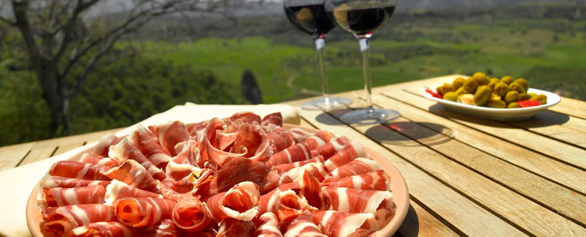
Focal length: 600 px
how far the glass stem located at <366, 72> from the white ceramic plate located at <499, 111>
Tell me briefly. Around 181 mm, point to point.
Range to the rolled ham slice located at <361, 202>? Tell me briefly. I'd say 506 mm.
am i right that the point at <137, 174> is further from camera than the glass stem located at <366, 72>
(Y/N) N
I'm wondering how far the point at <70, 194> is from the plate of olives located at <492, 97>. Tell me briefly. Looks like 563 mm.
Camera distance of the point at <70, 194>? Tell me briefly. About 510 mm.
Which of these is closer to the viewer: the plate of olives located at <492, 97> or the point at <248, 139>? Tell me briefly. The point at <248, 139>, I think.
